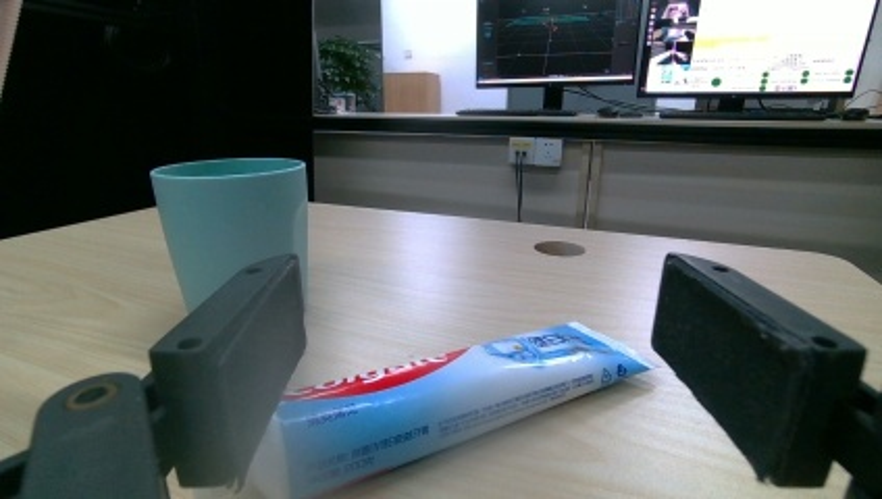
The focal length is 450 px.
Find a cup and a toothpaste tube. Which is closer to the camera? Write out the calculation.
Cup: at (231, 202), depth: about 23.7 cm
Toothpaste tube: at (365, 421), depth: about 16.0 cm
Comparison: 16.0 < 23.7
Closer: toothpaste tube
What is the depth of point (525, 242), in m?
0.467
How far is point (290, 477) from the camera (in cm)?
14.6
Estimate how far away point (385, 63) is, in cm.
249.4
